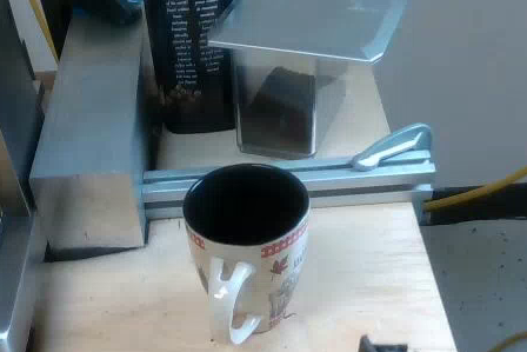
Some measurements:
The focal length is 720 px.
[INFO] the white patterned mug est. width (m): 0.075
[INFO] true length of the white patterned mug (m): 0.116
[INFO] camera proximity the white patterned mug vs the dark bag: white patterned mug
